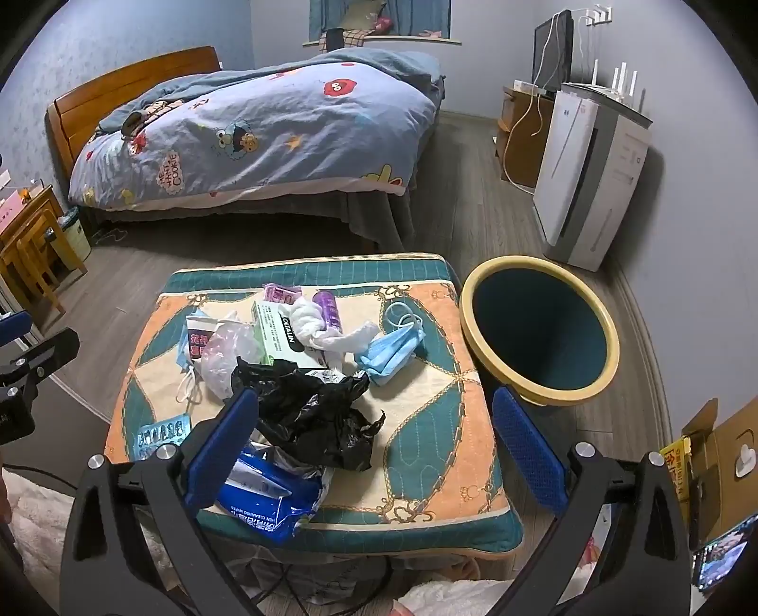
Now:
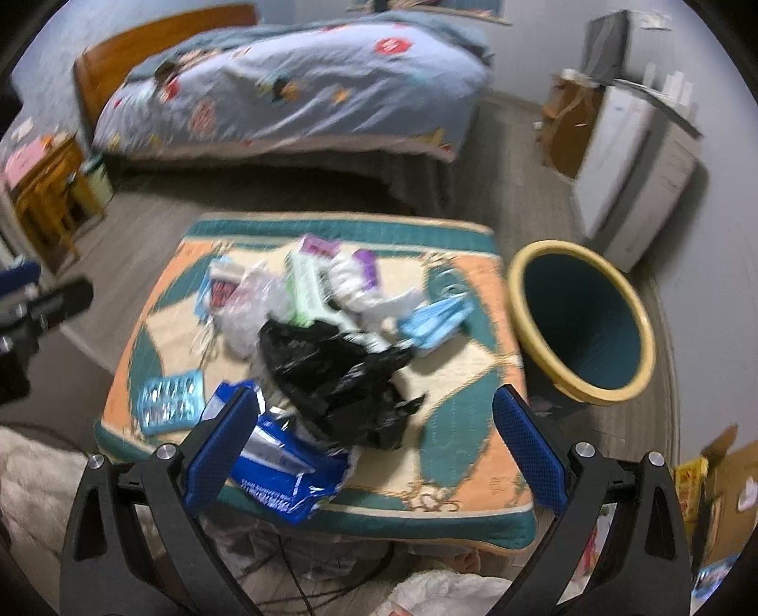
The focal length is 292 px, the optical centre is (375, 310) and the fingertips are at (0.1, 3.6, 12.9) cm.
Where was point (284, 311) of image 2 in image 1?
[253, 355]
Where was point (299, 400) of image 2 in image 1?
[266, 430]
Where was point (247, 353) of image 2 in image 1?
[225, 396]
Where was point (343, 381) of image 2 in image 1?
[303, 410]
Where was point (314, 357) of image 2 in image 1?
[277, 391]
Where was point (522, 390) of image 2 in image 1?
[483, 403]
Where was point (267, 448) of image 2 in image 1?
[250, 477]
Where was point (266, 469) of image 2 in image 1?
[251, 495]
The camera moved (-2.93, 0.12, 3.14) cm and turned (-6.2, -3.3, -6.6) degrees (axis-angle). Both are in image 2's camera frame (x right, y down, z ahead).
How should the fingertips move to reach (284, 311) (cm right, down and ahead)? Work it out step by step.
Match in image 1: (253, 355)
Lens distortion: too large to triangulate
Estimated depth ≈ 26.2 cm
Right of the camera ≈ -8.5 cm
Down from the camera ≈ 0.1 cm
From the fingertips = (right, down, depth) - fingertips = (-8.5, 0.1, 26.2) - (0.1, 3.6, 12.9) = (-8.6, -3.5, 13.3) cm
Would the fingertips close on that exact spot? no
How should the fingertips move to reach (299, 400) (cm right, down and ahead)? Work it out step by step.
Match in image 1: (266, 430)
Lens distortion: too large to triangulate
Estimated depth ≈ 17.4 cm
Right of the camera ≈ -4.8 cm
Down from the camera ≈ 5.7 cm
From the fingertips = (right, down, depth) - fingertips = (-4.8, 5.7, 17.4) - (0.1, 3.6, 12.9) = (-4.9, 2.1, 4.5) cm
Would the fingertips close on that exact spot? no
